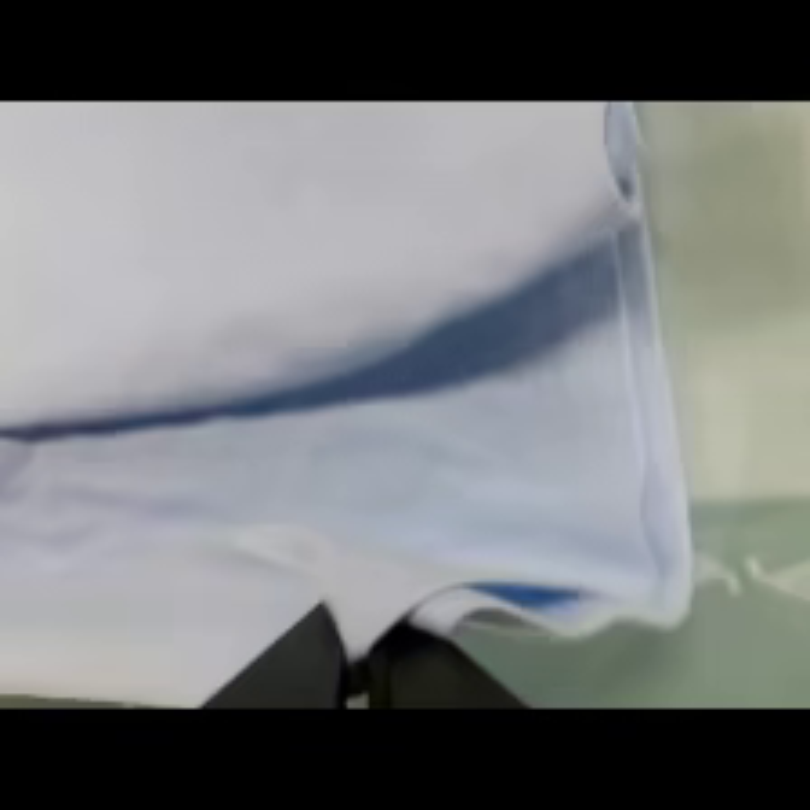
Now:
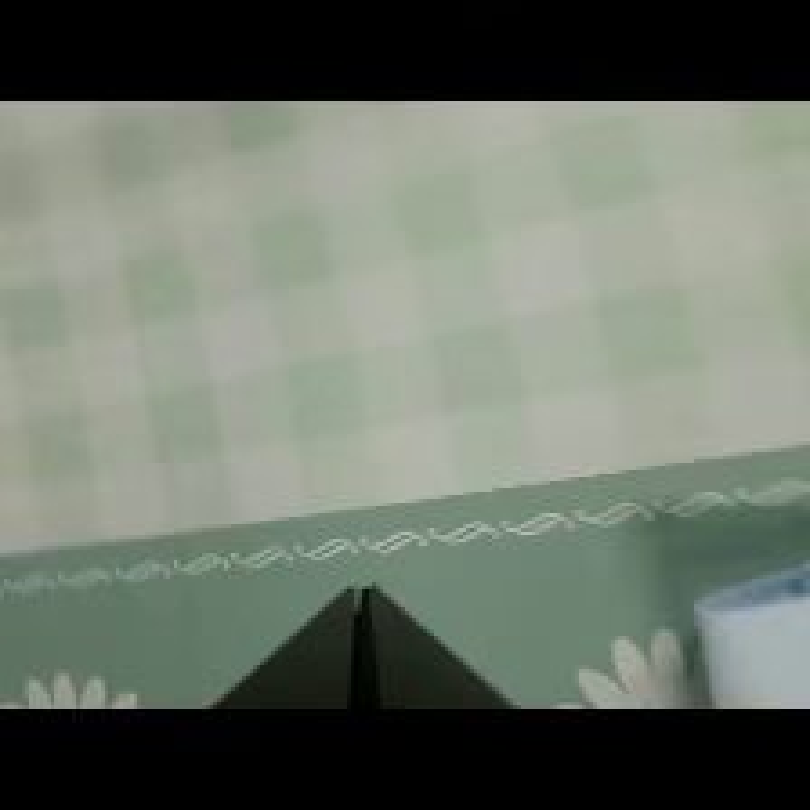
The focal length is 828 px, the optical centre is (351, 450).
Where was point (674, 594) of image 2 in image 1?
out of view
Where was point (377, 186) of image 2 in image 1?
out of view
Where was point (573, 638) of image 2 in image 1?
out of view
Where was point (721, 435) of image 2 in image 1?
out of view
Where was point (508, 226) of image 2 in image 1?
out of view
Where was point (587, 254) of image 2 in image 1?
out of view
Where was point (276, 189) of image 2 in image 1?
out of view
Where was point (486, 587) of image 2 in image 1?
[711, 669]
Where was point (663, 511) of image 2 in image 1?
out of view
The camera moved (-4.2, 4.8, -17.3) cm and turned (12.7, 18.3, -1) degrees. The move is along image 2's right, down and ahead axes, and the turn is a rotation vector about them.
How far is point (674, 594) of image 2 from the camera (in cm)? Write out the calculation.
Same point in image 1: out of view, so can't triangulate
Depth ≈ 38.6 cm
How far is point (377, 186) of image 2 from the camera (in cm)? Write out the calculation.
Same point in image 1: out of view, so can't triangulate
Depth ≈ 42.1 cm
